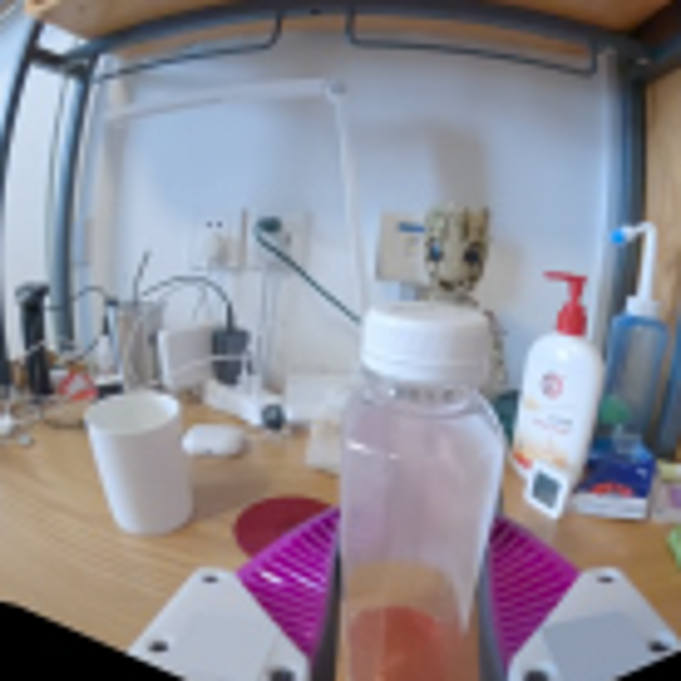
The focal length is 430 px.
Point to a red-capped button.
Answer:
Red-capped button not visible.
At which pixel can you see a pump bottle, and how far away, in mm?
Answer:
(565,402), 320 mm
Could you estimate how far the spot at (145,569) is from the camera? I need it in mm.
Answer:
Around 239 mm.
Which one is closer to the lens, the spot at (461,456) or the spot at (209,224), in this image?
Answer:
The spot at (461,456).
